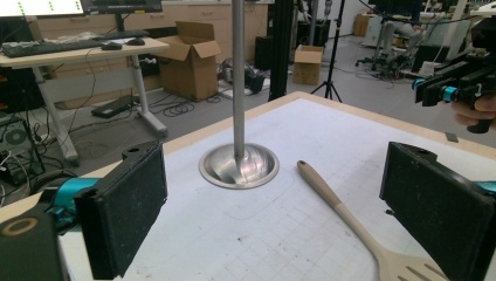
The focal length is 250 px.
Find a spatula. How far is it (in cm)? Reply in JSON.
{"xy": [401, 267], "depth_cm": 30.2}
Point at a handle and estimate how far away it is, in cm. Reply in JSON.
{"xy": [317, 184], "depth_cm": 41.3}
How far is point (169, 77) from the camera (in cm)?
246.5
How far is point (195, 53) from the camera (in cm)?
217.8
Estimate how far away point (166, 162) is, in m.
0.483
